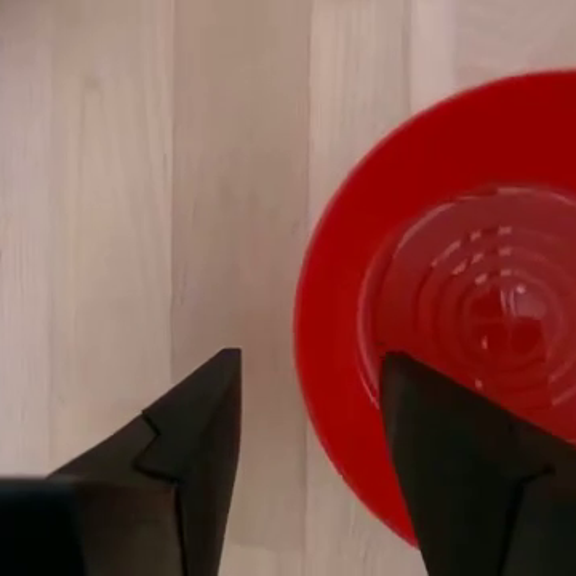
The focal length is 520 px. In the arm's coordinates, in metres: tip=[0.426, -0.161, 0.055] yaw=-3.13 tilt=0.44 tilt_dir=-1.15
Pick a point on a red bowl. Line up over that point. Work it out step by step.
Red bowl: pixel (511, 304)
Where the gripper would land: (334, 357)
Gap right in the picture ~ 0.051 m
Gap up in the picture ~ 0.015 m
Picture right, in the arm's axes = (cos(yaw), sin(yaw)) = (cos(-3.13), sin(-3.13)) = (-1.000, -0.012)
Picture up, in the arm's axes = (-sin(yaw), cos(yaw)) = (0.012, -1.000)
Move = gap right * picture right + gap up * picture up = 0.051 * (-1.000, -0.012) + 0.015 * (0.012, -1.000) = (-0.051, -0.016) m
New position = tip + move = (0.426, -0.161) + (-0.051, -0.016) = (0.375, -0.177) m
Distance to move = sqrt((-0.051)**2 + (-0.016)**2) = 0.053 m
Lined up already (within 0.02 m)? 0.053 >= 0.02, so no
